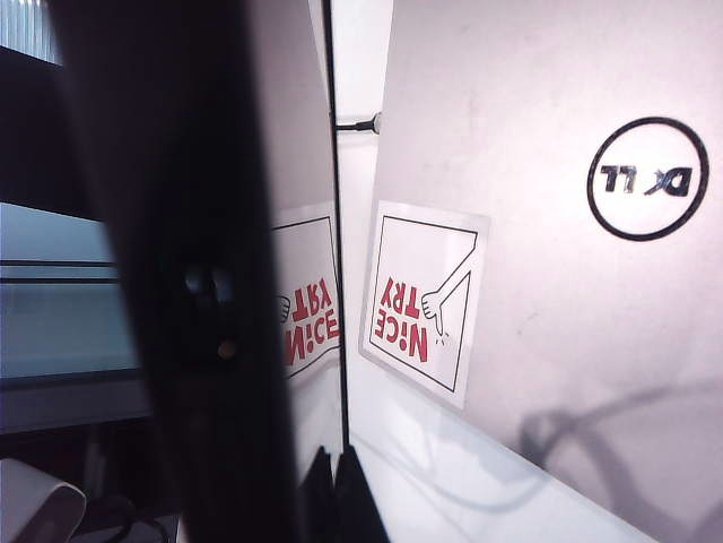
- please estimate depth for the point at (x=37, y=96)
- 1193 mm.
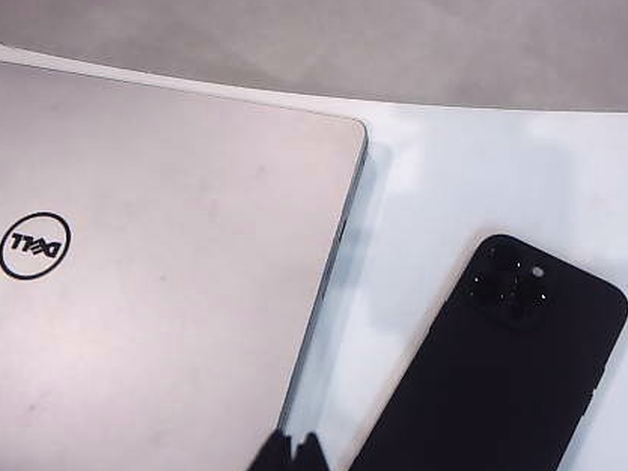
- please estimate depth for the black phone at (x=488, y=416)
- 323 mm.
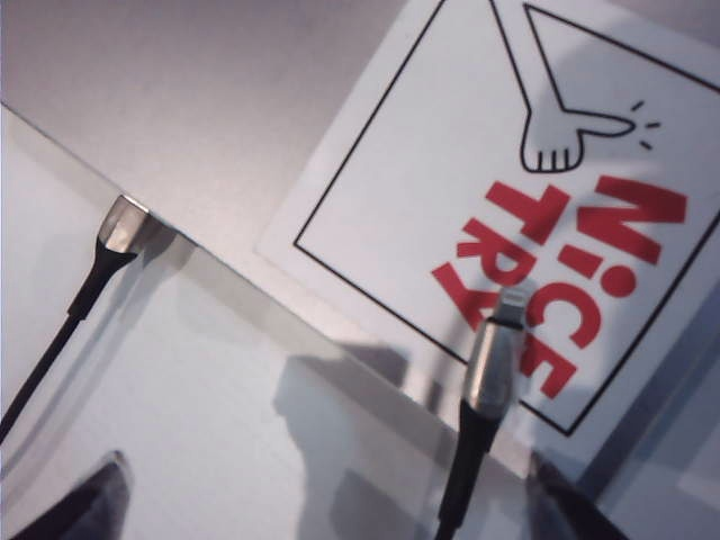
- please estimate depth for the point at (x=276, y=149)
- 132 mm.
